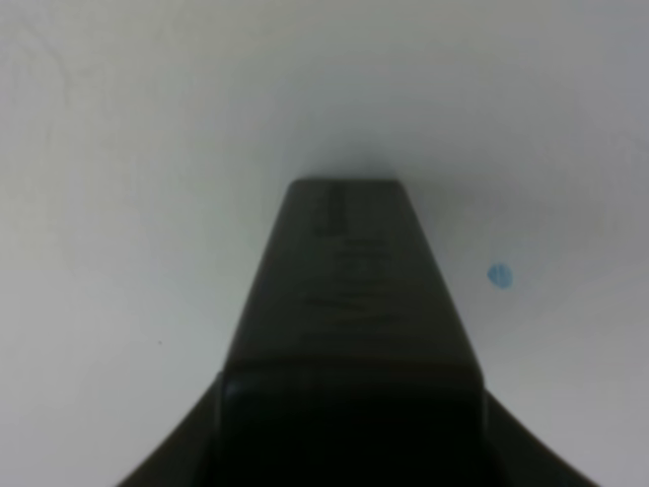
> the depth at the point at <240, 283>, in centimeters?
It's 18.2 cm away.
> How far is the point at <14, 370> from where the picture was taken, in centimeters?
That's 18.9 cm.
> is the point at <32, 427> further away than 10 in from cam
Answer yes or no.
No.
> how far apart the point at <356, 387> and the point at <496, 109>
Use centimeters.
11.1 cm
